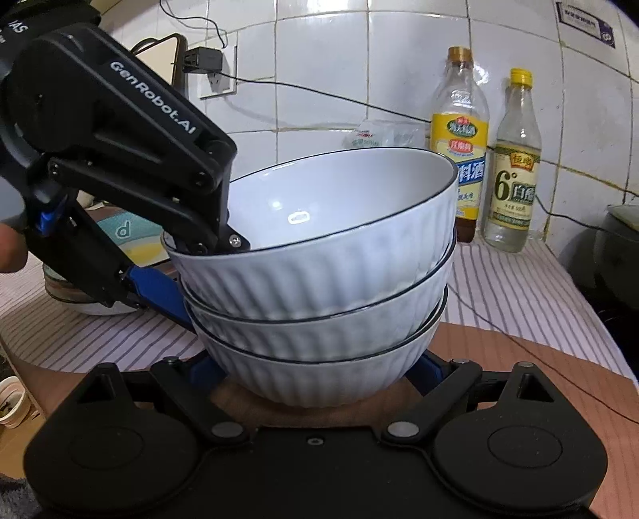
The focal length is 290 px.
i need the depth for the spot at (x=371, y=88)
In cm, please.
37.1 centimetres
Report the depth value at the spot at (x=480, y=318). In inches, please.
8.3 inches
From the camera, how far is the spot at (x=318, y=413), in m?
0.142 metres
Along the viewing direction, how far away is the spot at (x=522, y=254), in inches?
12.8 inches
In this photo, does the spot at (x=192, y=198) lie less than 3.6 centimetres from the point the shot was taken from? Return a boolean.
False
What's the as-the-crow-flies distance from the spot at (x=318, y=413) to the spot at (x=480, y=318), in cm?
15.4 centimetres
